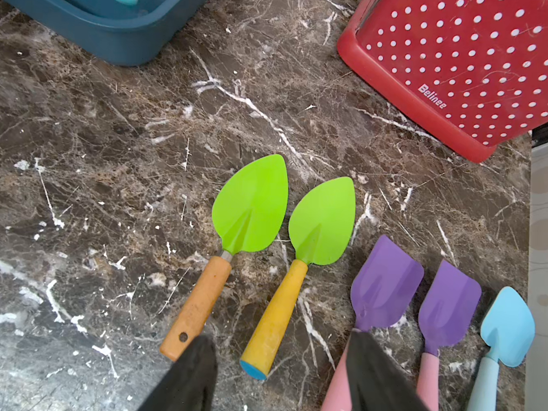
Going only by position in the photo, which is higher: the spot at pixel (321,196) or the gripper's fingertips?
the spot at pixel (321,196)
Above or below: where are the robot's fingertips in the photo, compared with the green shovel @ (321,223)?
below
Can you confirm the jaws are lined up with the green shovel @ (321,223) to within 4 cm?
no
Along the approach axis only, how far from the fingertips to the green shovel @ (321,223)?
~20.1 cm
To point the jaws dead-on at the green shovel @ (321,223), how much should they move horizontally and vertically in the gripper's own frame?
right 4.3 cm, then down 8.2 cm
